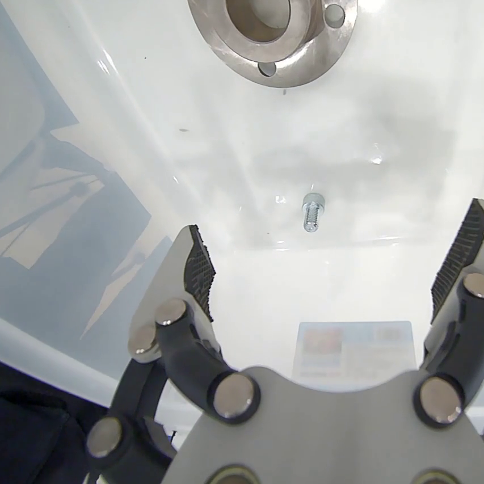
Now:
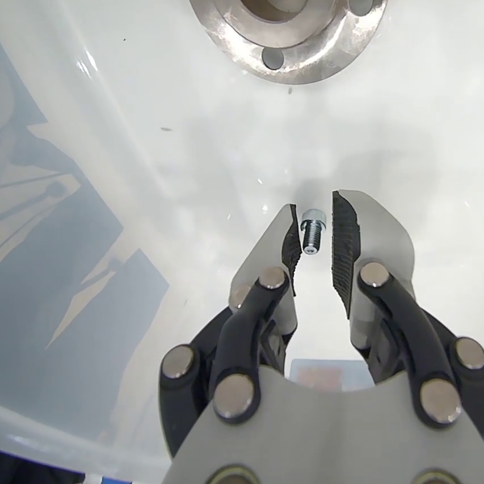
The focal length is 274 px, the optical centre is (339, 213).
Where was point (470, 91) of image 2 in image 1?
[439, 82]
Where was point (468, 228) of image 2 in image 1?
[453, 205]
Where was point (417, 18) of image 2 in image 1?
[386, 24]
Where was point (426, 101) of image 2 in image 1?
[402, 94]
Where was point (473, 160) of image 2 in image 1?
[450, 143]
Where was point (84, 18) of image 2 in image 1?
[111, 42]
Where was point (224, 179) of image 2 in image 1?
[234, 171]
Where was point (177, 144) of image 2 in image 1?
[193, 142]
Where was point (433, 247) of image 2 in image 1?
[423, 224]
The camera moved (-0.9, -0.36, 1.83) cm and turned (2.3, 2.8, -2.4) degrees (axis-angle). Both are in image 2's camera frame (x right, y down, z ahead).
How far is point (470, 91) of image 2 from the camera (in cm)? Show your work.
Match in image 1: (439, 82)
Lens distortion: too large to triangulate
Depth by eye ~ 9.4 cm
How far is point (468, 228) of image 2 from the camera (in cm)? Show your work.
Match in image 1: (453, 205)
Lens distortion: small
With the camera's turn undone = (453, 205) rotated by (-2.3, -2.8, 2.4) degrees = (438, 220)
Disparity in x = 438 - 468 = -30 px
Pixels from centre = 438 - 339 = 99 px
Depth = (focal length * move right - pixels from centre * move ahead) / disparity = (274 * (-0.9) - 99 * 1.83) / (-30) = (-246.6 - 181.17) / (-30) = -427.77 / (-30) = 14.3 cm
